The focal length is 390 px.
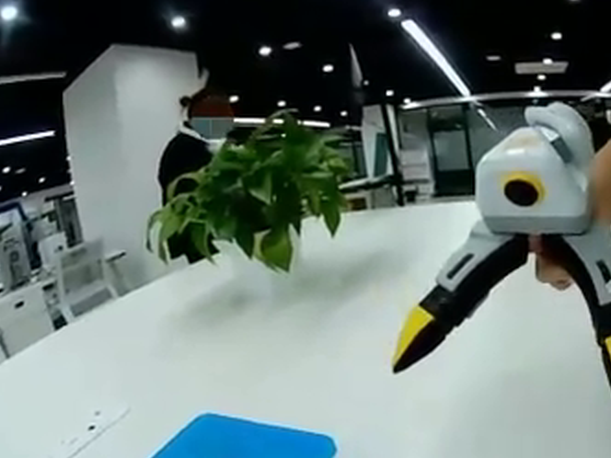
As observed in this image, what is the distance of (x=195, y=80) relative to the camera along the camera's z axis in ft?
12.10

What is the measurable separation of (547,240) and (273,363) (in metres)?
0.34

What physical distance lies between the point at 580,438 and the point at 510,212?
17.8 centimetres

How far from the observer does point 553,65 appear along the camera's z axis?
4738 mm

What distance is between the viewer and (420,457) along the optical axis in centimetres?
23.7

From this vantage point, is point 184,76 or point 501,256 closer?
point 501,256

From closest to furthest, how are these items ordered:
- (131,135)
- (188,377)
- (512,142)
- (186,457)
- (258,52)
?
(512,142) < (186,457) < (188,377) < (131,135) < (258,52)

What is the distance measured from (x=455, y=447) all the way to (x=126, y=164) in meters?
3.22

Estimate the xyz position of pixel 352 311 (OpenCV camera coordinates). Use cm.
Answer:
(6.9, 12.3, 56.6)

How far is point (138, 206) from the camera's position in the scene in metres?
2.99

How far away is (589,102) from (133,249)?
6146 mm

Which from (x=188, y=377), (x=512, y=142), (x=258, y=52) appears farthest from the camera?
(x=258, y=52)

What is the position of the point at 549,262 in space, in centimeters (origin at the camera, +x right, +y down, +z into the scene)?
(17.2, 1.7, 23.7)

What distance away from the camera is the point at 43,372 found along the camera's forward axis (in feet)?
1.86

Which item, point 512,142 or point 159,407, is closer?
point 512,142

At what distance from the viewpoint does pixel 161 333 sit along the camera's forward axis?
63.9cm

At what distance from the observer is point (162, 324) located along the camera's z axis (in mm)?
698

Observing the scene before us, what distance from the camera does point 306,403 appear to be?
0.34m

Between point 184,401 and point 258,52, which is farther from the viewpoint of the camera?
point 258,52

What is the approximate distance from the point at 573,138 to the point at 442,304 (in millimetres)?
143

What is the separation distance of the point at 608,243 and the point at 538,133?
84 mm

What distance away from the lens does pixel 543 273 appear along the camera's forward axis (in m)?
0.25

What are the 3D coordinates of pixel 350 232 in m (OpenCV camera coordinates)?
(0.152, 0.012, 1.317)
